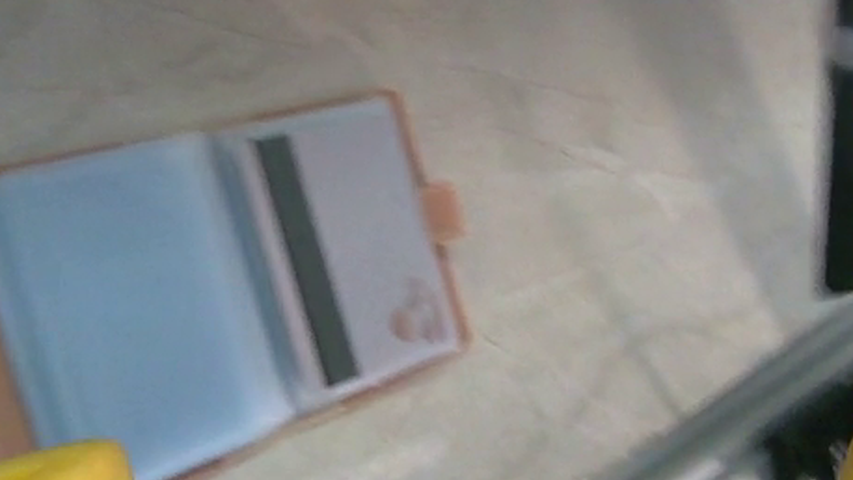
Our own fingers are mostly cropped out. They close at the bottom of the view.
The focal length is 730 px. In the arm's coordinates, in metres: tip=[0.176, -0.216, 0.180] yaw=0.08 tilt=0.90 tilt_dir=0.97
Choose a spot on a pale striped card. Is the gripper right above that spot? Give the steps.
Pale striped card: at (332, 244)
Going straight down, the gripper lands at: (159, 406)
Error right in the image ≈ 0.052 m
Error up in the image ≈ 0.051 m
Image right, in the arm's axes = (cos(yaw), sin(yaw)) = (cos(0.08), sin(0.08)) = (0.997, 0.080)
Image up, in the arm's axes = (-sin(yaw), cos(yaw)) = (-0.080, 0.997)
Move = error right × image right + error up × image up = 0.052 × (0.997, 0.080) + 0.051 × (-0.080, 0.997) = (0.048, 0.055) m
Target = tip + move = (0.176, -0.216) + (0.048, 0.055) = (0.224, -0.161) m
Length of the move = √(0.048² + 0.055²) = 0.073 m
Lined up (within 0.02 m)? 0.073 ≥ 0.02, so no
